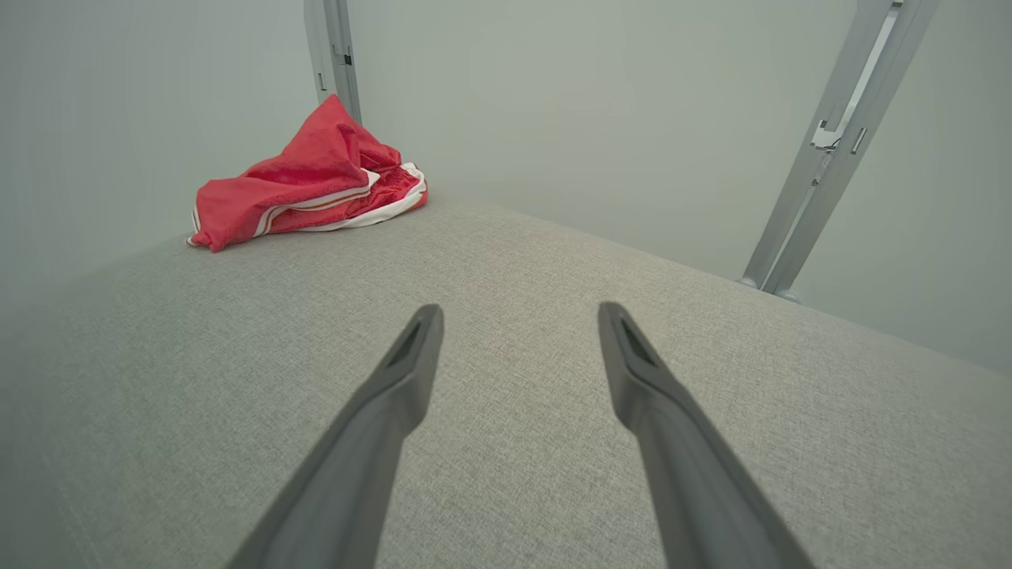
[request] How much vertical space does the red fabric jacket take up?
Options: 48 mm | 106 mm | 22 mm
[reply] 106 mm
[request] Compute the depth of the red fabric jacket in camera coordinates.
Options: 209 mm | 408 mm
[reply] 408 mm
